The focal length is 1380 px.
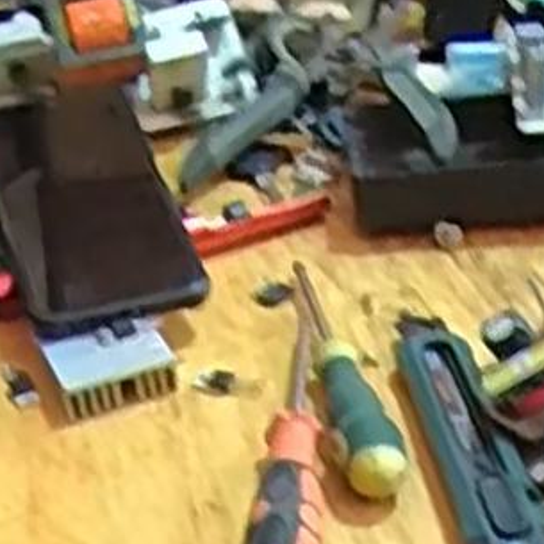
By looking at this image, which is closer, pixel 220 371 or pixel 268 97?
pixel 220 371

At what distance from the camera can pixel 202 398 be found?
55.6 cm

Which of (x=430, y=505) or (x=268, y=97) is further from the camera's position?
(x=268, y=97)

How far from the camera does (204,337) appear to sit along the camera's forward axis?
592 mm

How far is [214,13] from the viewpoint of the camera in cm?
77.1

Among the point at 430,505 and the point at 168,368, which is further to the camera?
the point at 168,368

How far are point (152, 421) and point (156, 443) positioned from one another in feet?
0.049

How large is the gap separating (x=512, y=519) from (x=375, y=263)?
19.3 cm

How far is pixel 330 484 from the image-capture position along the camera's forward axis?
20.00 inches

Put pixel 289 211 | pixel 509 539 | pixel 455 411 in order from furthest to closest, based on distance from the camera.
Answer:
pixel 289 211 > pixel 455 411 > pixel 509 539

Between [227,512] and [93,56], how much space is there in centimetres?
29.4

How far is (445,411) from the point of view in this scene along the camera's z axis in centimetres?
52.6

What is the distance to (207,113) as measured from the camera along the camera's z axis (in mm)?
734

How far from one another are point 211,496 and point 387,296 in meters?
0.143

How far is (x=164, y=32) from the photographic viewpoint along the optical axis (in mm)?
748

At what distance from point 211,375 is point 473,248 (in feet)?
0.486

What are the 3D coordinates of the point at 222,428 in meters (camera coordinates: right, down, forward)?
(-0.020, 0.062, 0.546)

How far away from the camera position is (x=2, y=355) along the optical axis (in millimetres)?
578

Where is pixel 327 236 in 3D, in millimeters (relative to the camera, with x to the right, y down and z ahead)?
(26, -16, 651)

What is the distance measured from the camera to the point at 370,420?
507 mm

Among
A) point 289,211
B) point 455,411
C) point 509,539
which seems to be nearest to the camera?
point 509,539

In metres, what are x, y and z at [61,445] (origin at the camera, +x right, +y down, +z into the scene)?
(-0.082, 0.067, 0.528)

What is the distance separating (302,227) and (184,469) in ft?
0.567
